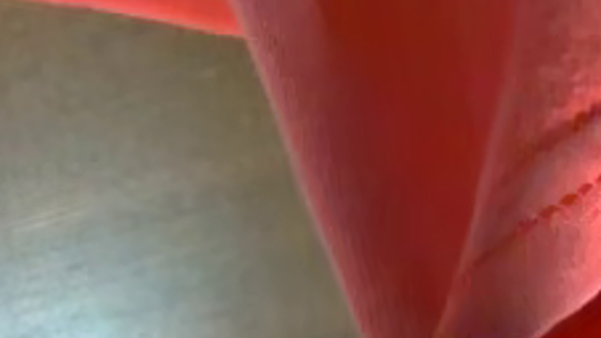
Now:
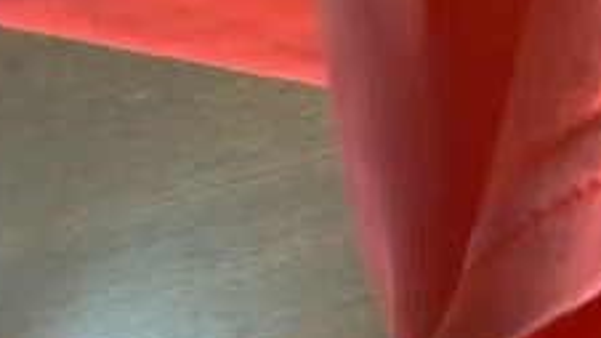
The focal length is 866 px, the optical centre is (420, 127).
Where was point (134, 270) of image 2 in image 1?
[195, 231]
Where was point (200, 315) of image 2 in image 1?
[253, 274]
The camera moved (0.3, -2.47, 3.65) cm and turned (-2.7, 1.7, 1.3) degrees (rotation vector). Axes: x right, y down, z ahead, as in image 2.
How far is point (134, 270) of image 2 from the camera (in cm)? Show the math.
Match in image 1: (195, 231)
Lens distortion: small
With the camera's turn undone = (195, 231) rotated by (2.7, -1.7, -1.3) degrees = (170, 196)
Parallax in y = 196 - 270 = -74 px
Pixels from centre = 196 - 127 = 69 px
Depth = (focal length * move down - pixels from centre * move ahead) / parallax = (866 * (-2.47) - 69 * 3.65) / (-74) = (-2139.02 - 251.85) / (-74) = -2390.87 / (-74) = 32.3 cm
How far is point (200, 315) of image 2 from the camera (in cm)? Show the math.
Match in image 1: (253, 274)
Lens distortion: small
With the camera's turn undone = (253, 274) rotated by (2.7, -1.7, -1.3) degrees = (230, 237)
Parallax in y = 237 - 315 = -78 px
Pixels from centre = 237 - 127 = 110 px
Depth = (focal length * move down - pixels from centre * move ahead) / parallax = (866 * (-2.47) - 110 * 3.65) / (-78) = (-2139.02 - 401.5) / (-78) = -2540.52 / (-78) = 32.6 cm
